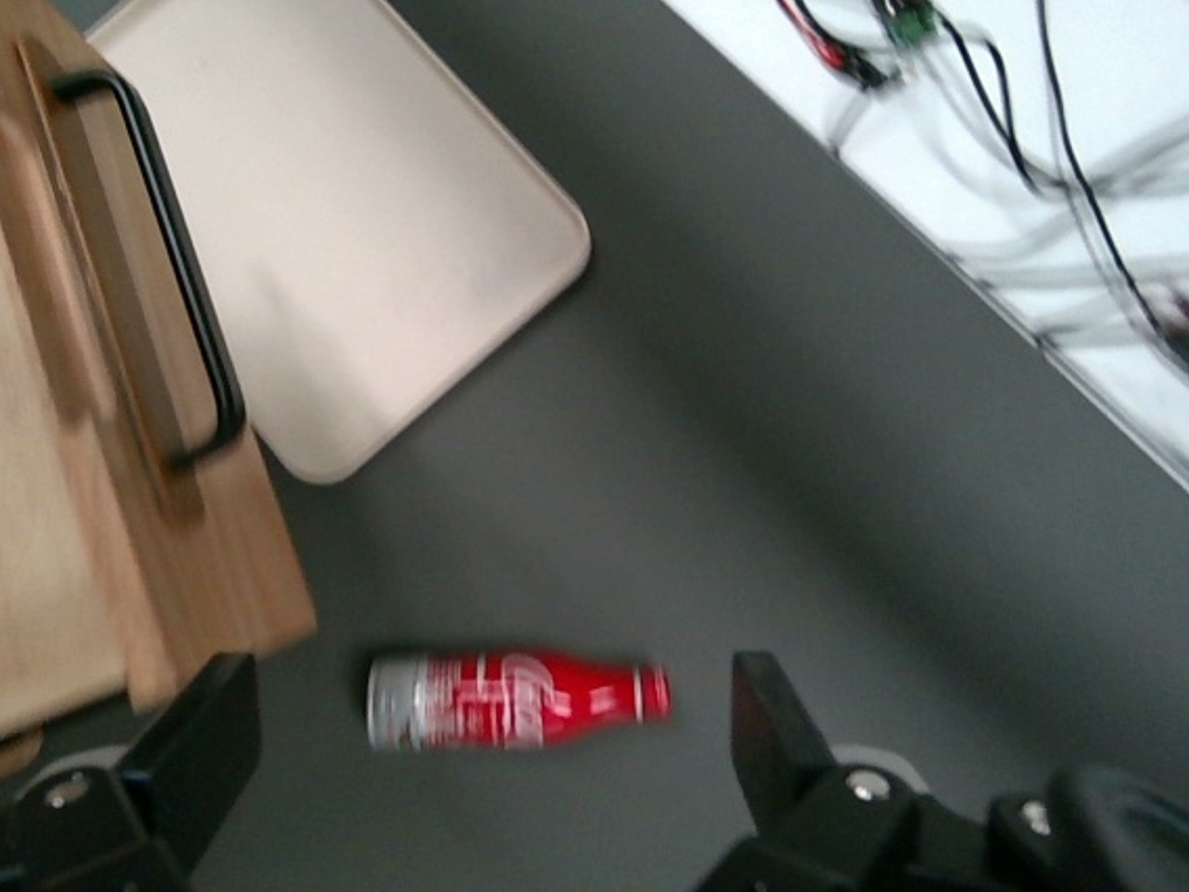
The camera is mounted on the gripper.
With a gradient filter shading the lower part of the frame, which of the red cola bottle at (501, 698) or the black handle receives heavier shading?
The red cola bottle

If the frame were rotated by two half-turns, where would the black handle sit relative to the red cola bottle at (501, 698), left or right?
Left

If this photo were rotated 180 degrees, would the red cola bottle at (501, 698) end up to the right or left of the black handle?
Left

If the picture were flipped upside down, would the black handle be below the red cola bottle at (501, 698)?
Yes

